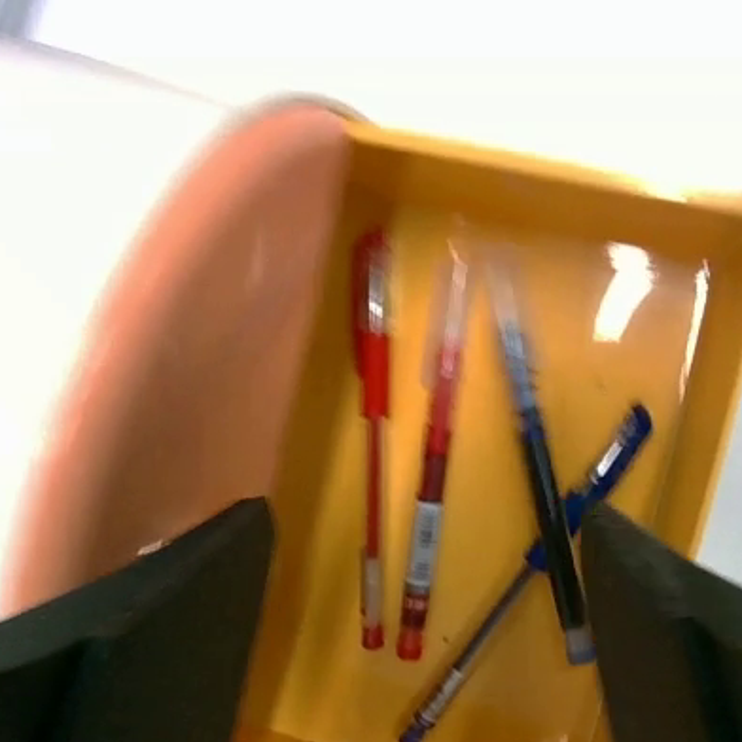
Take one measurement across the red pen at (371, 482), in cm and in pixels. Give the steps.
True size ~ 14.7 cm
Opposite edges: (371, 231), (371, 648)
Size in pixels = 648 - 231 = 417 px
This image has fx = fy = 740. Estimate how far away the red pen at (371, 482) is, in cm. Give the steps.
Distance from the camera = focal length * true size / size in pixels = 740 * 14.7 / 417 = 26.1 cm
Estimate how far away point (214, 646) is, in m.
0.116
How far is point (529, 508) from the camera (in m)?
0.257
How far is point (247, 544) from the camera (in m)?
0.135
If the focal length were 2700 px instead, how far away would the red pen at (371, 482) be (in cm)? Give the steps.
Distance from the camera = focal length * true size / size in pixels = 2700 * 14.7 / 417 = 95.2 cm
